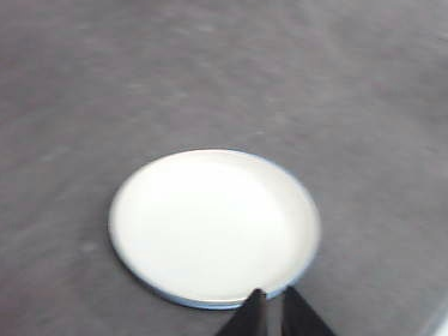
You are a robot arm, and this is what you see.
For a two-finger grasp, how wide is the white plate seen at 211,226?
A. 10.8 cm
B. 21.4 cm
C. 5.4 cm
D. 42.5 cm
B. 21.4 cm
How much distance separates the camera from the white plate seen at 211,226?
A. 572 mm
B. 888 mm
A. 572 mm
